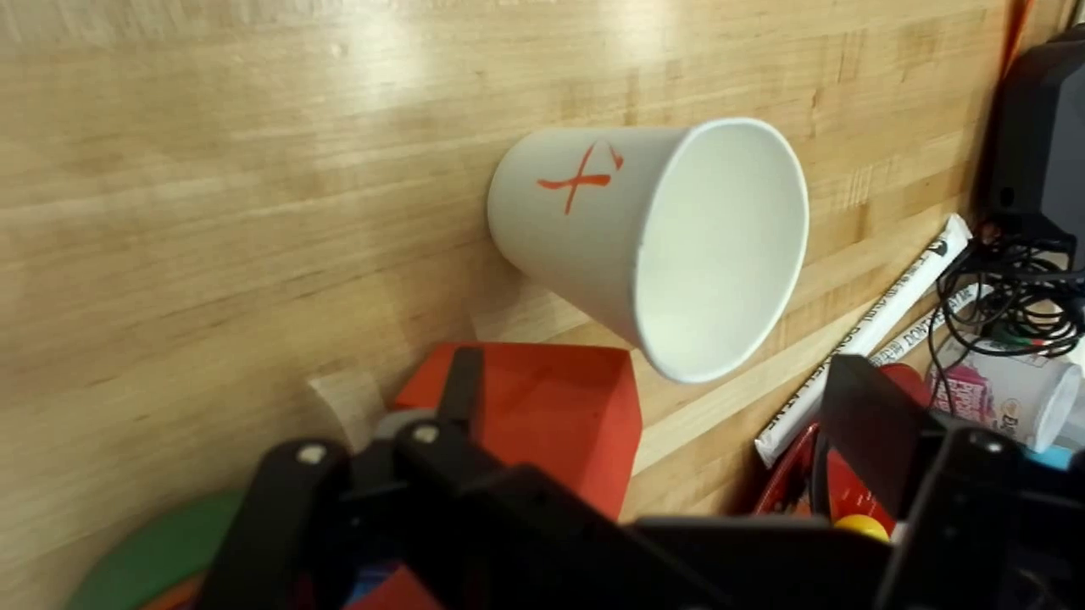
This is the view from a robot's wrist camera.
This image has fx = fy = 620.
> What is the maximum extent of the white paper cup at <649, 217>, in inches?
I'd put the white paper cup at <649, 217> at 3.9 in.
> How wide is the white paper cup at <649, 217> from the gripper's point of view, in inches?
The white paper cup at <649, 217>: about 2.7 in.
